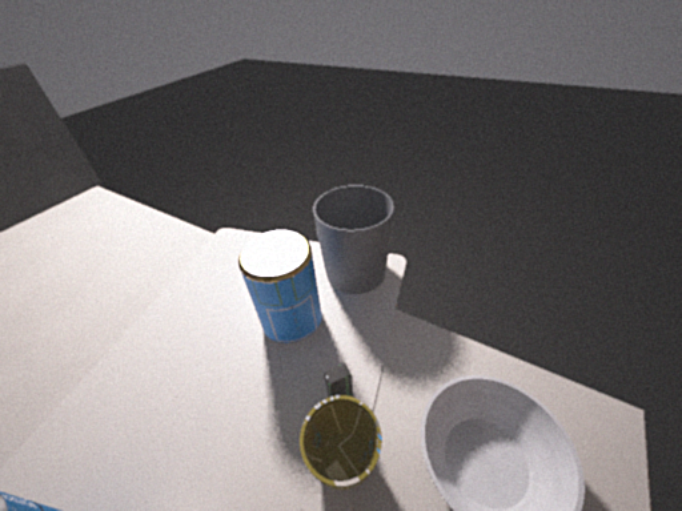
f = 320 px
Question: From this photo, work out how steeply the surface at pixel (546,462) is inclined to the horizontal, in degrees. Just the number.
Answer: 53

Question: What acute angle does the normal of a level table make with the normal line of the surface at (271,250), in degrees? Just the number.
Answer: 0

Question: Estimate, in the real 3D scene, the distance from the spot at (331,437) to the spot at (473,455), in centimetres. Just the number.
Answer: 12.2

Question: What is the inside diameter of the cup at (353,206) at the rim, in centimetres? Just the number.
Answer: 9.0

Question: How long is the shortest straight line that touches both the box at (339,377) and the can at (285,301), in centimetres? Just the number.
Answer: 7.1

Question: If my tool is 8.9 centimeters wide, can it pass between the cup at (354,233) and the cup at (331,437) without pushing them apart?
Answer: Yes.

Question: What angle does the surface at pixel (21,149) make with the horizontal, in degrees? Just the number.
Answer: 90

